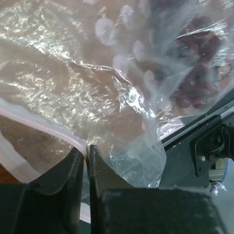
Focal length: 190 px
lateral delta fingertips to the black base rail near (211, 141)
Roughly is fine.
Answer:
Right by 225 millimeters
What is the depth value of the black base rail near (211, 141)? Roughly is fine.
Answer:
357 millimeters
